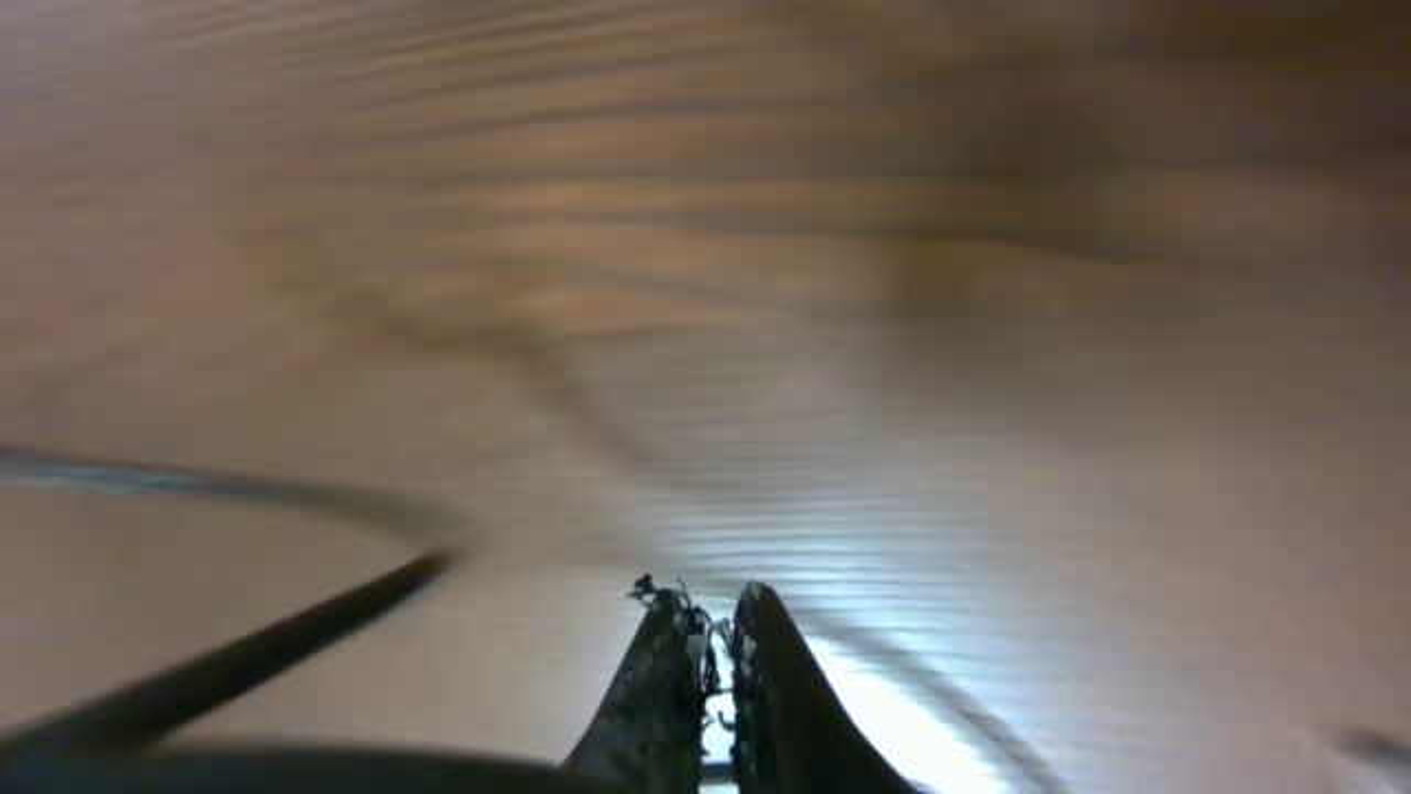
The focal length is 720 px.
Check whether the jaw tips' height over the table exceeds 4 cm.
yes

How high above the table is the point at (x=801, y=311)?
0.0 cm

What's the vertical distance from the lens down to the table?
18.4 cm

